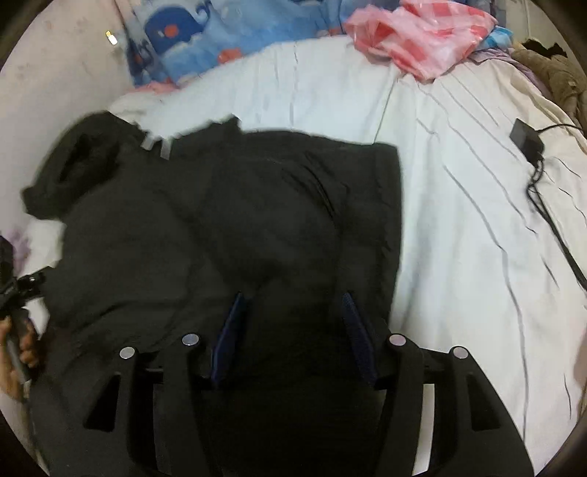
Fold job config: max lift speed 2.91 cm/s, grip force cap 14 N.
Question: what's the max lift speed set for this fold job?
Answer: Max lift speed is set to 2.91 cm/s.

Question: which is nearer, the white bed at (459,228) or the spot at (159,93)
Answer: The white bed at (459,228)

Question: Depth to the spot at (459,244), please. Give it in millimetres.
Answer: 137 mm

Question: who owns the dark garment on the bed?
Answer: can't tell from a photo

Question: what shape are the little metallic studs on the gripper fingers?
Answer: small and round

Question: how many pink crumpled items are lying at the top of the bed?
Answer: There's one pink crumpled item.

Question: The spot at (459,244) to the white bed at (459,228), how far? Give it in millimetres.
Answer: 16 mm

